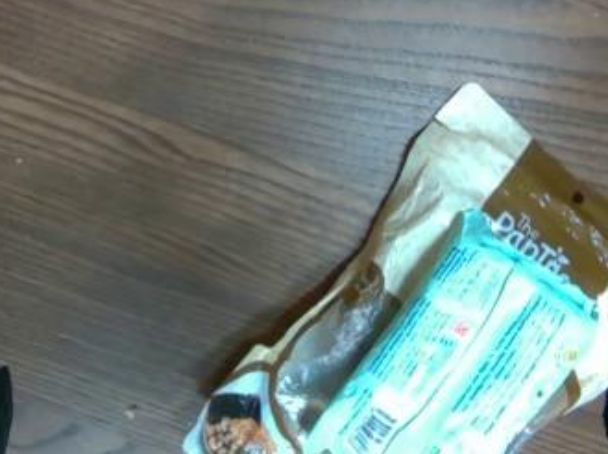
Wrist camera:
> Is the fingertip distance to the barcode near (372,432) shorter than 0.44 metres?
yes
